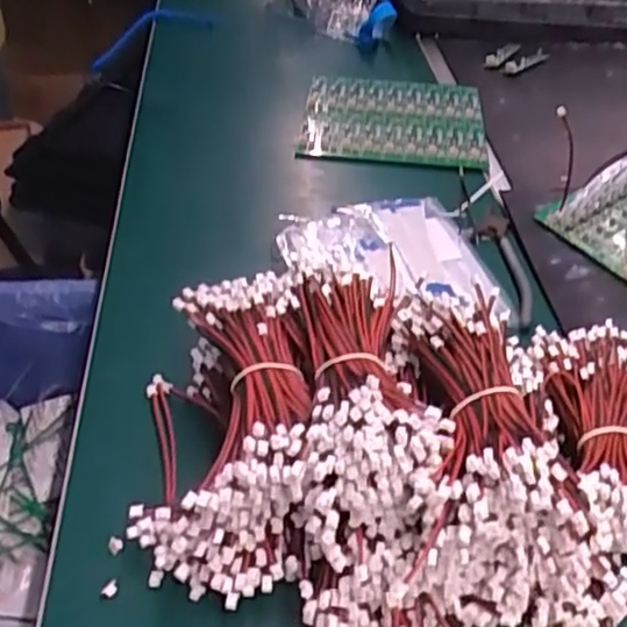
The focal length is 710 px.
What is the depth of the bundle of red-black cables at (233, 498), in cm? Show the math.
Endpoints: (267, 272), (229, 610)
Real span ≈ 20.0 cm
Span in the image = √((267 − 229)² + (610 − 272)²) = 340 px
Depth = focal length × real span ÷ span in the image = 710 × 20.0 ÷ 340 = 41.8 cm
